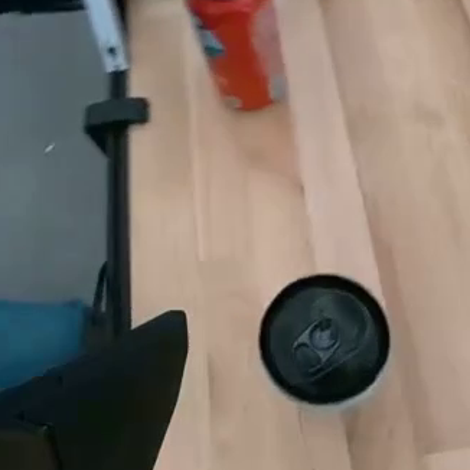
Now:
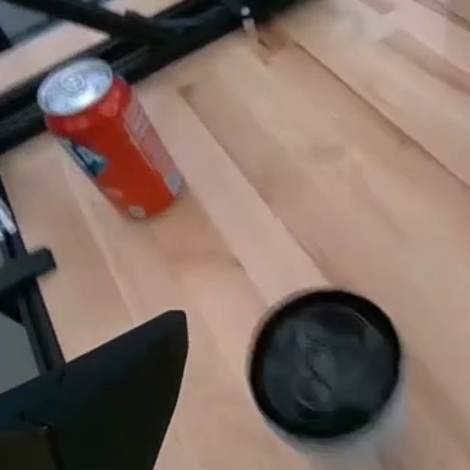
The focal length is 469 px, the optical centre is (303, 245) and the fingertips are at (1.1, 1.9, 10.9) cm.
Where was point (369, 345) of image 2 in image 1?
[364, 341]
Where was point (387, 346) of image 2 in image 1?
[377, 348]
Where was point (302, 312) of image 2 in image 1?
[325, 289]
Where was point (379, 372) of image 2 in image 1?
[365, 364]
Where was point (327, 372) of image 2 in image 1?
[322, 348]
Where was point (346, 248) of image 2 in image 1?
[402, 219]
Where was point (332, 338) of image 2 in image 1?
[339, 321]
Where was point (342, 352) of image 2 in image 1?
[341, 337]
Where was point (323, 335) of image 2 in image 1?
[333, 316]
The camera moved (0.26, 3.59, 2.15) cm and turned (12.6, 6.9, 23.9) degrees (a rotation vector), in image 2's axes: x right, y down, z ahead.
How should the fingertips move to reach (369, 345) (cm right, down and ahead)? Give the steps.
Same point in image 1: (364, 341)
Lens distortion: small
Without the rotation = (364, 341) rotated by (-12.6, -6.9, -23.9) degrees = (368, 426)
Parallax in y = 426 - 345 = 81 px
Pixels from centre = 426 - 245 = 181 px
Depth = (focal length * move down - pixels from centre * move ahead) / parallax = (469 * 3.59 - 181 * 2.15) / 81 = (1683.71 - 389.15) / 81 = 1294.56 / 81 = 16.0 cm
Right of the camera = (x - centre x) * depth / focal length = (369 - 303) * 16.0 / 469 = 2.3 cm
Down from the camera = (y - centre y) * depth / focal length = (345 - 245) * 16.0 / 469 = 3.4 cm
Offset = (right, down, depth) - fingertips = (2.3, 3.4, 16.0) - (1.1, 1.9, 10.9) = (1.2, 1.5, 5.1) cm
Between the fingers? no
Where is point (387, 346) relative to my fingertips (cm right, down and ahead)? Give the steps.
Same point in image 1: (377, 348)
Lens distortion: small
Without the rotation = (377, 348) rotated by (-12.6, -6.9, -23.9) degrees = (383, 427)
Parallax in y = 427 - 346 = 81 px
Pixels from centre = 427 - 245 = 182 px
Depth = (focal length * move down - pixels from centre * move ahead) / parallax = (469 * 3.59 - 182 * 2.15) / 81 = (1683.71 - 391.3) / 81 = 1292.41 / 81 = 16.0 cm
Right of the camera = (x - centre x) * depth / focal length = (387 - 303) * 16.0 / 469 = 2.9 cm
Down from the camera = (y - centre y) * depth / focal length = (346 - 245) * 16.0 / 469 = 3.4 cm
Offset = (right, down, depth) - fingertips = (2.9, 3.4, 16.0) - (1.1, 1.9, 10.9) = (1.8, 1.5, 5.1) cm
Between the fingers? no
